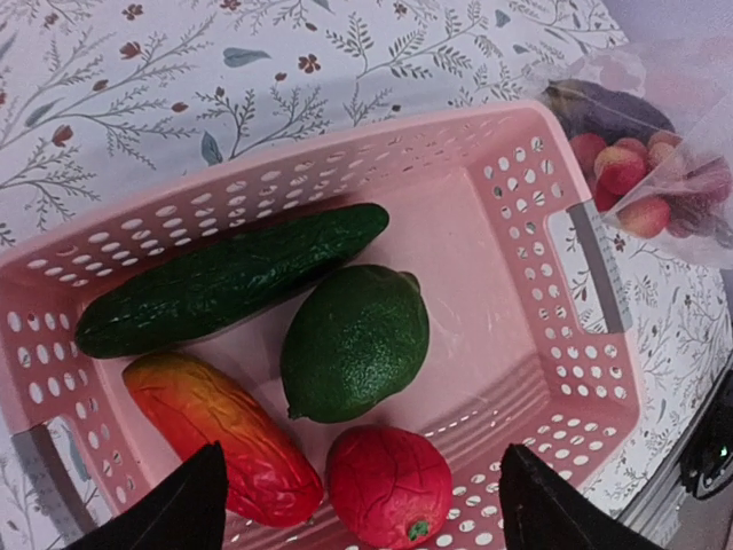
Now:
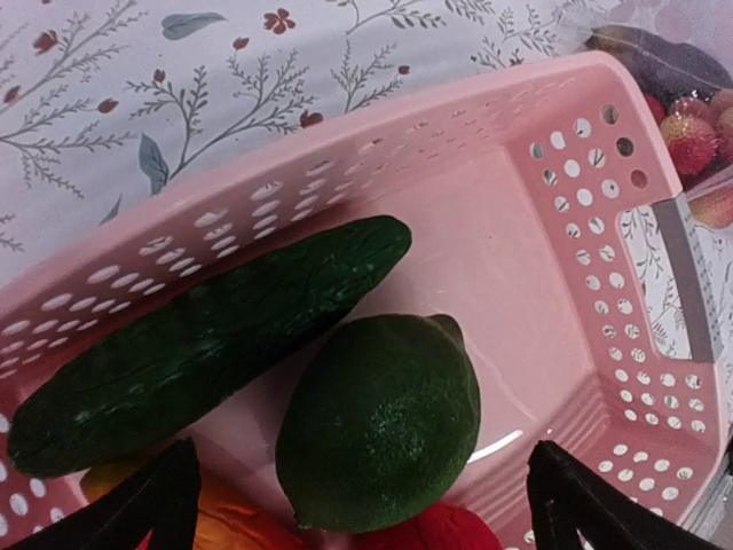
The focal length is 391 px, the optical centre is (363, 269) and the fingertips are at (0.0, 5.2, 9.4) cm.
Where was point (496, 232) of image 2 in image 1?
[458, 230]
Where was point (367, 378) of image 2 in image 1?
[350, 290]
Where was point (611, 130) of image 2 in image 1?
[538, 155]
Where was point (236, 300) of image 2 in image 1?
[268, 242]
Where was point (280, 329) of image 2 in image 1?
[295, 263]
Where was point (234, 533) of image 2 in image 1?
[242, 410]
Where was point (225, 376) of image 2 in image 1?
[256, 287]
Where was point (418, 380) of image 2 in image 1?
[384, 295]
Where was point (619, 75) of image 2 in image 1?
[542, 114]
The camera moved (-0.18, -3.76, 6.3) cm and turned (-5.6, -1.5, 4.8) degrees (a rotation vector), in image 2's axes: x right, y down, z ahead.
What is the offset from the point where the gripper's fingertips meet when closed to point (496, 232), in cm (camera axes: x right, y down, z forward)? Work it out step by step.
Same point in image 1: (458, 230)
Lens distortion: small
Corrected for the turn = (458, 230) rotated by (5.6, 1.5, -4.8) degrees = (465, 182)
Shift in y = 182 - 232 = -50 px
Pixels from centre = 182 - 269 = -87 px
Depth = (focal length * move down - pixels from centre * move ahead) / shift = (391 * (-3.76) - (-87) * 6.3) / (-50) = (-1470.16 - (-548.1)) / (-50) = -922.06 / (-50) = 18.4 cm
Right of the camera: about 6.6 cm
Down from the camera: about -1.9 cm
From the fingertips = (right, down, depth) - fingertips = (6.6, -1.9, 18.4) - (0.0, 5.2, 9.4) = (6.6, -7.1, 9.0) cm
Would the fingertips close on that exact spot? no
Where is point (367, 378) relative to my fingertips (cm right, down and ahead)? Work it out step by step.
Same point in image 1: (350, 290)
Lens distortion: small
Corrected for the turn = (350, 290) rotated by (5.6, 1.5, -4.8) degrees = (360, 252)
Shift in y = 252 - 378 = -126 px
Pixels from centre = 252 - 269 = -17 px
Depth = (focal length * move down - pixels from centre * move ahead) / shift = (391 * (-3.76) - (-17) * 6.3) / (-126) = (-1470.16 - (-107.1)) / (-126) = -1363.06 / (-126) = 10.8 cm
Right of the camera = (x - centre x) * depth / focal length = (367 - 363) * 10.8 / 391 = 0.1 cm
Down from the camera = (y - centre y) * depth / focal length = (378 - 269) * 10.8 / 391 = 3.0 cm
From the fingertips = (right, down, depth) - fingertips = (0.1, 3.0, 10.8) - (0.0, 5.2, 9.4) = (0.1, -2.2, 1.4) cm
Would the fingertips close on that exact spot? no
